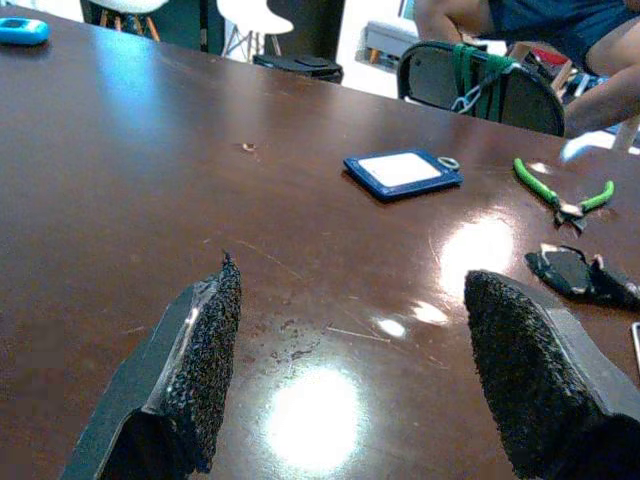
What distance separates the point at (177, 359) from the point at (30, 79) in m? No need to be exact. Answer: 0.54 metres
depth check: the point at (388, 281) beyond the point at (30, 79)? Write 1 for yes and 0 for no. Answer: 0
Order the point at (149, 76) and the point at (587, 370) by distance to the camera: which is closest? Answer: the point at (587, 370)
